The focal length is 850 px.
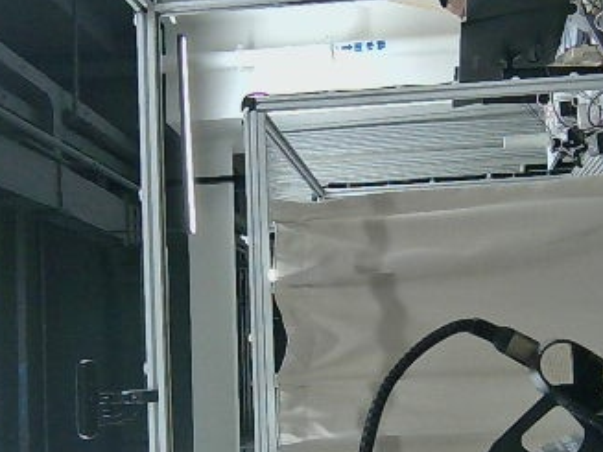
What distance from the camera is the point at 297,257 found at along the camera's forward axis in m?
2.008

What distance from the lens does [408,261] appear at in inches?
76.81

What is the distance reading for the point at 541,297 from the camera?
1.880m

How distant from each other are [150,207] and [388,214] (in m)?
0.715

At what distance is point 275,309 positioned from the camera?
2.057 m

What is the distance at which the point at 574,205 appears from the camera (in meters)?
1.884

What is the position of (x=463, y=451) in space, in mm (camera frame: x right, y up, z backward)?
(367, -509, -1878)

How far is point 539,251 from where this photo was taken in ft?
6.201

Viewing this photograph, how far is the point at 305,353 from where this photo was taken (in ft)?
6.504

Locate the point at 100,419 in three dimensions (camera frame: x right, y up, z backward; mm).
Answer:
(-317, -306, -1349)

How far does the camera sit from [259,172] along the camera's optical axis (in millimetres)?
2079

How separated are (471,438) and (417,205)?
545 mm

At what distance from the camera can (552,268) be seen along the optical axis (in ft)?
6.172

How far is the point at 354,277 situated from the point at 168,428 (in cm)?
70.4

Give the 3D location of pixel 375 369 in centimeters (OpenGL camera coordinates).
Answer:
(17.0, -33.2, -194.3)
